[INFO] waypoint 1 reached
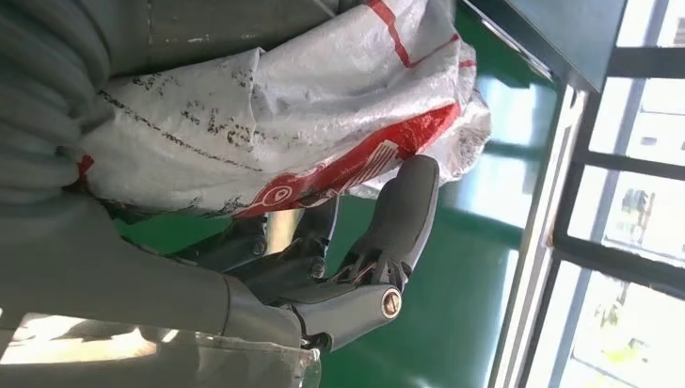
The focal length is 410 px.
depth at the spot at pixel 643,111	7.3 ft
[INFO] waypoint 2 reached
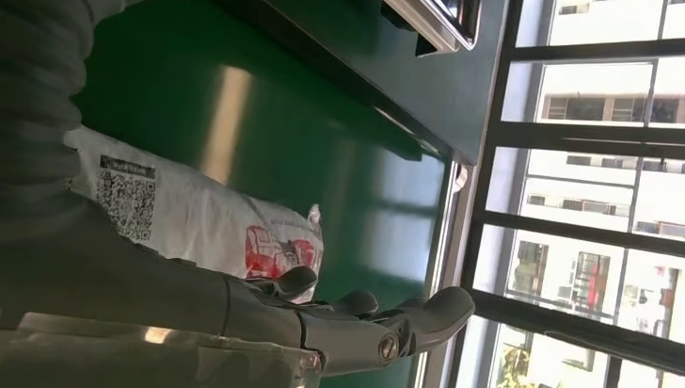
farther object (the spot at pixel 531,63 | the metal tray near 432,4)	the spot at pixel 531,63
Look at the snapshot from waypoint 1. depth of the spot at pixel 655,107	7.2 ft
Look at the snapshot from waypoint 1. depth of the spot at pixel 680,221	6.8 ft
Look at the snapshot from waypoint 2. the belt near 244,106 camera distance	1.2 ft
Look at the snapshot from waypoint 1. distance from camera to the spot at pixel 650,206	7.1 ft
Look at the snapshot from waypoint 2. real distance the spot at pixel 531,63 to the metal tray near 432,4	9.4 ft
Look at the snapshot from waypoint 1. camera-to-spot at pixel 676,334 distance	6.5 ft
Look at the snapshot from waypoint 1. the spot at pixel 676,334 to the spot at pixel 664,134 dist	3.5 ft
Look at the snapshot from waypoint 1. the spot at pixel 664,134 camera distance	7.1 ft
